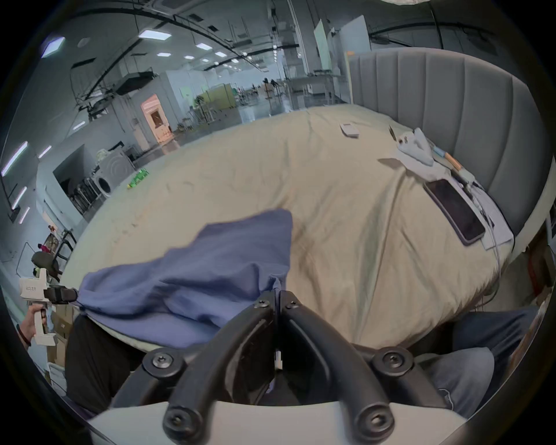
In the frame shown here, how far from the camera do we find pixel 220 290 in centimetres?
17.0

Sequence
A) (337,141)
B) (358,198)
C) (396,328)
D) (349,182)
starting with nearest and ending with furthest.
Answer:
(396,328), (358,198), (349,182), (337,141)

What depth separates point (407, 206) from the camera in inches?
9.15

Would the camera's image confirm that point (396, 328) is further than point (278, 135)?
No

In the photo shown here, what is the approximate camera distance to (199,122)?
16.341 ft

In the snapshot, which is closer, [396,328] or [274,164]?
[396,328]

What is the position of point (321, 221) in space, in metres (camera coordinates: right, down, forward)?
(0.068, -0.001, 0.254)

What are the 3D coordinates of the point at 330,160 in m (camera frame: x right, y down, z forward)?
(0.129, -0.155, 0.375)

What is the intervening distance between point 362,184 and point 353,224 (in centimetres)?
11.0

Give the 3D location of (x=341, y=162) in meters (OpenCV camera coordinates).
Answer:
(0.152, -0.146, 0.360)

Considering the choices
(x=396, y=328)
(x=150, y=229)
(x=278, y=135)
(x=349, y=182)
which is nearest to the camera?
(x=396, y=328)

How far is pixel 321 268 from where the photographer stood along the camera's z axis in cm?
20.2

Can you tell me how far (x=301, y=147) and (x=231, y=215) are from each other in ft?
0.994

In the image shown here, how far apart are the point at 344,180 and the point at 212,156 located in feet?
1.682

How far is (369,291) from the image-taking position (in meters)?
0.161

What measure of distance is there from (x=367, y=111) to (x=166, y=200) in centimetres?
96.3

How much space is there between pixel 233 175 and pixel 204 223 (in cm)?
17.0

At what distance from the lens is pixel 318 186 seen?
0.316 metres

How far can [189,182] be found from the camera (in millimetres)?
469

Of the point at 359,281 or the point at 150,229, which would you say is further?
the point at 150,229

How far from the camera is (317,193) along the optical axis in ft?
0.993

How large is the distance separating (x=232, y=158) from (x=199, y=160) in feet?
0.622

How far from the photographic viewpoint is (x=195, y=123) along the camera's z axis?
16.390 feet
